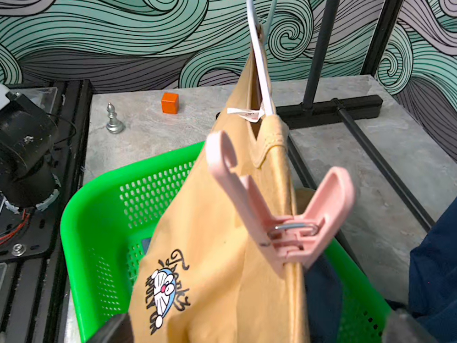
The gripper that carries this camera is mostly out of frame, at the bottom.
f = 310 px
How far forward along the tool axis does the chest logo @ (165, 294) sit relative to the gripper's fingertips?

104 mm.

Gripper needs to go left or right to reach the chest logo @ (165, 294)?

Left.

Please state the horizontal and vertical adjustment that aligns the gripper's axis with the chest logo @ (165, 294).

Left: 69 mm / down: 110 mm.

